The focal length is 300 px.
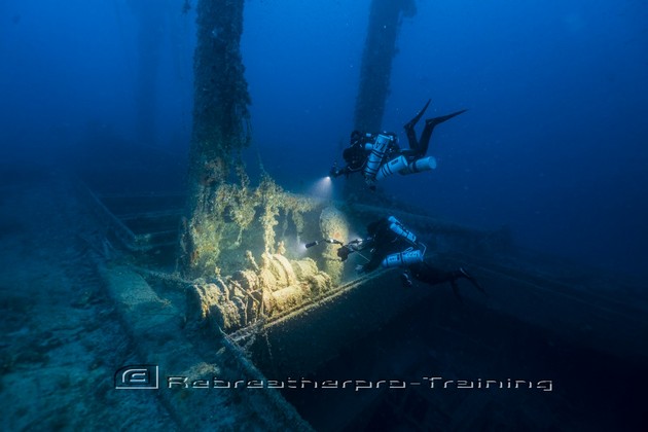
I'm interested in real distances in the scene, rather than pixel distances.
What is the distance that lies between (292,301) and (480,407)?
140 inches

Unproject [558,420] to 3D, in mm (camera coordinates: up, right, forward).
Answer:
(-3026, 3468, 4473)

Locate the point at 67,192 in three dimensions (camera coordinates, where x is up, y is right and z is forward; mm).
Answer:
(693, -7686, 9039)

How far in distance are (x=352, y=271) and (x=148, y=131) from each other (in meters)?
23.0

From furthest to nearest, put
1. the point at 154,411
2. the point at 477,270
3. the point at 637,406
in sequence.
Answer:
the point at 477,270 > the point at 637,406 > the point at 154,411

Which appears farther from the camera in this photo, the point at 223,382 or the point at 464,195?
the point at 464,195

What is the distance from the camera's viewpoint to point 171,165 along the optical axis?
634 inches

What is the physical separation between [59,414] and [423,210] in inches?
372

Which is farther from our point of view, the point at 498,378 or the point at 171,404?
the point at 498,378

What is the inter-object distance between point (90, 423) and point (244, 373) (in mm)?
970

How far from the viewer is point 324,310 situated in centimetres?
372

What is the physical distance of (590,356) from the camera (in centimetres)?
459

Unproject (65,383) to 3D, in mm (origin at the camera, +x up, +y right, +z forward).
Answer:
(-1255, -1942, 2266)

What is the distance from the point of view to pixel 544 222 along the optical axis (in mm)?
56219

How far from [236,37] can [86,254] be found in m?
4.27

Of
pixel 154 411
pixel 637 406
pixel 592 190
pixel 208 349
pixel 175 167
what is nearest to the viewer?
pixel 154 411

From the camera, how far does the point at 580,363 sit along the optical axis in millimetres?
4723

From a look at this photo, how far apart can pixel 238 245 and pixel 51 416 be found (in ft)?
13.7

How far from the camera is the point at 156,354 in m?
2.57

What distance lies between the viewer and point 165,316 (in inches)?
124

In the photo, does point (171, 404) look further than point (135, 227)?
No

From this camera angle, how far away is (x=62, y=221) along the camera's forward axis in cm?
666

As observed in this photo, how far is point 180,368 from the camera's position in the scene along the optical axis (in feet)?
7.95
